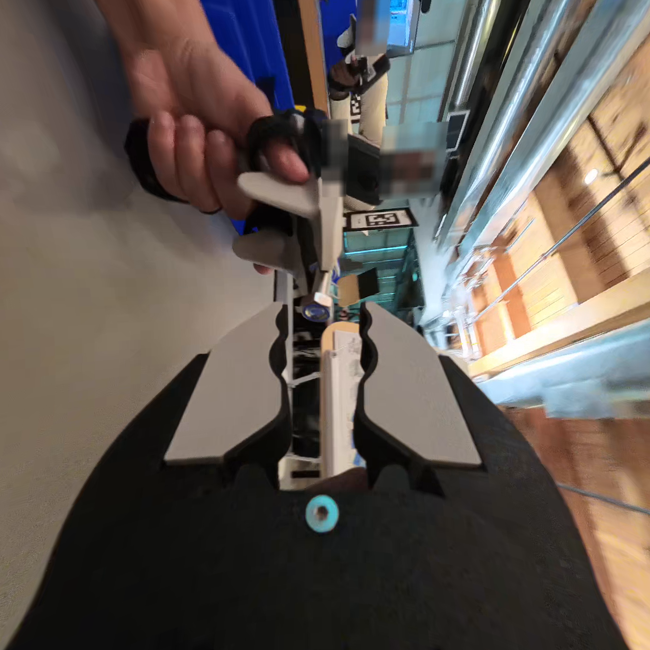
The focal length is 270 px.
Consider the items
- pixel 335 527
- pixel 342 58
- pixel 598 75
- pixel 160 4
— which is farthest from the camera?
pixel 598 75

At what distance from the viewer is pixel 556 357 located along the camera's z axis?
7.920 feet

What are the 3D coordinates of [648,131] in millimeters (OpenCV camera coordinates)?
(2645, -1587, 2233)

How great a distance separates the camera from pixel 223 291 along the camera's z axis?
0.37m

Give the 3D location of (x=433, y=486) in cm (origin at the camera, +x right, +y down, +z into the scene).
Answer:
(2.4, 3.5, 6.0)

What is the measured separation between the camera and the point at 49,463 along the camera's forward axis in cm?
15.1

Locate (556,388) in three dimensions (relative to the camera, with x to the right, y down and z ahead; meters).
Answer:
(2.002, 0.548, 2.356)

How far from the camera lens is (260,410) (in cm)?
7.3

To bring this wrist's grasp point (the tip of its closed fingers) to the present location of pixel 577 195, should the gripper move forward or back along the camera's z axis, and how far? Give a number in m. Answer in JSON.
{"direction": "forward", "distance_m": 2.826}

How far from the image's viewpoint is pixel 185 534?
0.05m

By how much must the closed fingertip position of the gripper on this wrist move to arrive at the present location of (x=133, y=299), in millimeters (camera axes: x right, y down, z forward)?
(-153, -11, 74)

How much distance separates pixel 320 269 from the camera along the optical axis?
158mm

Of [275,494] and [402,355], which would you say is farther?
[402,355]

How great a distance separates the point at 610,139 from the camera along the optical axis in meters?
2.56

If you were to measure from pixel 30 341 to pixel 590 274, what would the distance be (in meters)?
4.04

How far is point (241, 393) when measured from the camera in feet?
0.26

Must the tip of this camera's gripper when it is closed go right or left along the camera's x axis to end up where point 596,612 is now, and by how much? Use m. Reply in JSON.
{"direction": "right", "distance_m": 0.042}

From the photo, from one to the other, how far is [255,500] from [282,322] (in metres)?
0.07

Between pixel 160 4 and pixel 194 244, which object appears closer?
pixel 160 4

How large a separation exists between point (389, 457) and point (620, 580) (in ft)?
15.93

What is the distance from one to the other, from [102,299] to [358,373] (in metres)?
0.39

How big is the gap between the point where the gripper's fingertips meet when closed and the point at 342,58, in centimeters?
102.7

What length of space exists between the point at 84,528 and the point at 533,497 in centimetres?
8.7

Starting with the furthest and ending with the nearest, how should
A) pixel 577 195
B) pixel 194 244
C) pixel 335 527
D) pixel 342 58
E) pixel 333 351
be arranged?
pixel 577 195
pixel 342 58
pixel 333 351
pixel 194 244
pixel 335 527

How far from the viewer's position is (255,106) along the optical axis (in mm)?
172

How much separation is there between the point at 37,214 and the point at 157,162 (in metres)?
0.07

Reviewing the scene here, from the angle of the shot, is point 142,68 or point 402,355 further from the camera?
point 142,68
